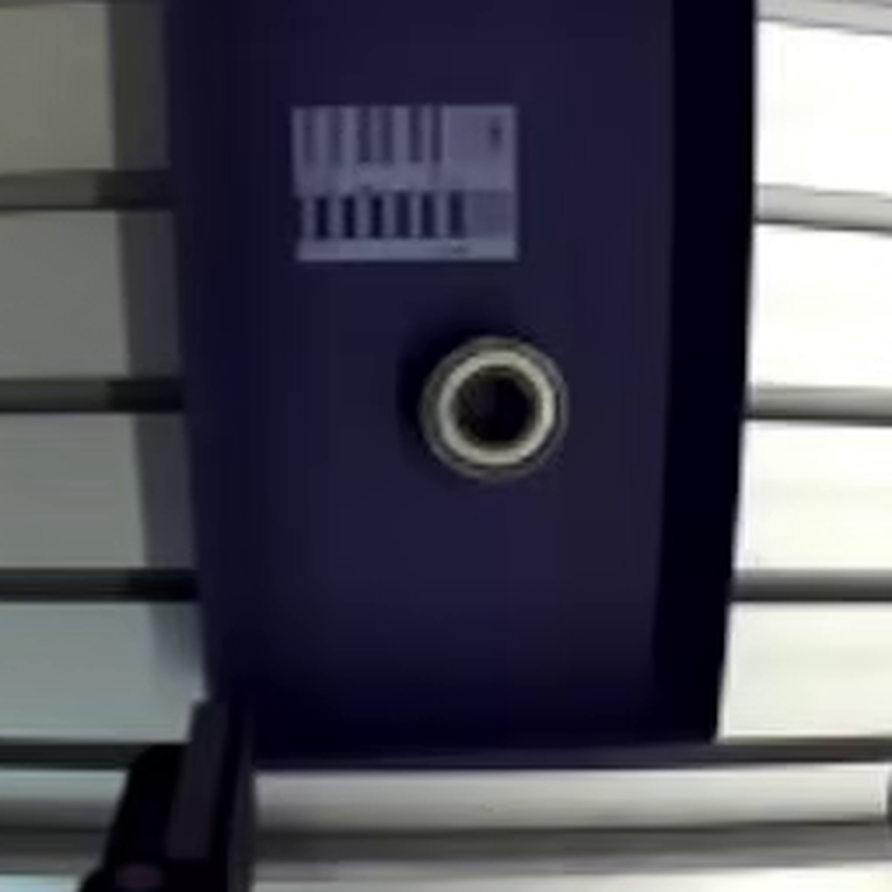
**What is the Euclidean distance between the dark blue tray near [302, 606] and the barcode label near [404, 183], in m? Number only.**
0.107

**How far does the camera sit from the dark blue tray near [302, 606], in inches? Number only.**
13.2

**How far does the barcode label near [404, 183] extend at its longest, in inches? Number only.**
2.0

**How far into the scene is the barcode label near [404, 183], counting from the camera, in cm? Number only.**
29.6

